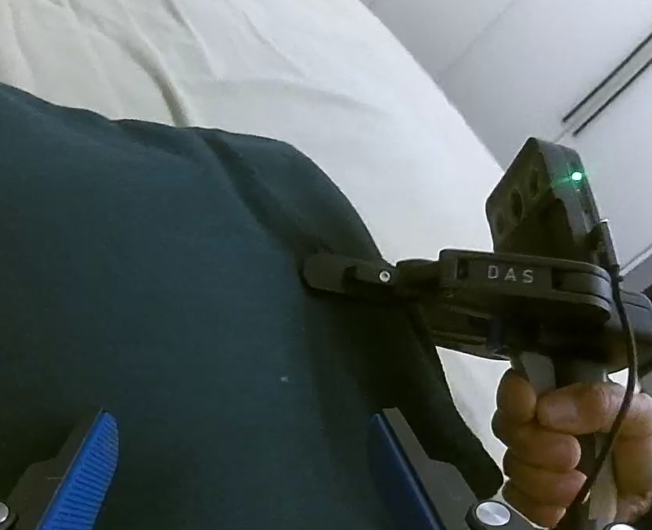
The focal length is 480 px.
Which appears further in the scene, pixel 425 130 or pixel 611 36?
pixel 611 36

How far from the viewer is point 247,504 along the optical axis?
0.555 ft

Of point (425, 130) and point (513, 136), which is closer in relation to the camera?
point (425, 130)

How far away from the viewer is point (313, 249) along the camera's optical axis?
0.895 ft

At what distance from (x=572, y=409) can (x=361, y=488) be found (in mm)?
108

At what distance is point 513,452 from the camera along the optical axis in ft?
0.710

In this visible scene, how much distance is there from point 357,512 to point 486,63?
1958mm

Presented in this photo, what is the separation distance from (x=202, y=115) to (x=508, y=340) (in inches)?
11.39

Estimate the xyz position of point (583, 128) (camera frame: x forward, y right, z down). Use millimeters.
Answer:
(1620, 1007, -523)

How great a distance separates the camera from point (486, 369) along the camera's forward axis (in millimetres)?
446

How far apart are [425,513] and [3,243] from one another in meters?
0.163

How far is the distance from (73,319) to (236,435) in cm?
7.8

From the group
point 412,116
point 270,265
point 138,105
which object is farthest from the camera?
point 412,116

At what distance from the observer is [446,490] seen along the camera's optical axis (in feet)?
0.287

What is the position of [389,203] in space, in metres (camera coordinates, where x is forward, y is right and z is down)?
(0.512, 0.068, -0.065)

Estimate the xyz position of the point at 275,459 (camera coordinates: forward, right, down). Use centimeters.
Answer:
(18.9, -1.9, 8.1)

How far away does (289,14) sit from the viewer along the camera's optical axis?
2.420ft

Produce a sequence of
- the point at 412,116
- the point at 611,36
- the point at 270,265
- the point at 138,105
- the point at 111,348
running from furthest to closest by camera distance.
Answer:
1. the point at 611,36
2. the point at 412,116
3. the point at 138,105
4. the point at 270,265
5. the point at 111,348

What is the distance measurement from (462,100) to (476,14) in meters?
0.391

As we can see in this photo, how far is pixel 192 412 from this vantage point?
6.78 inches

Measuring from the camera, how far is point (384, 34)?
45.94 inches

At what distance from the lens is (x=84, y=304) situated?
162mm

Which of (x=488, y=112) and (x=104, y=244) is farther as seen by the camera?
(x=488, y=112)
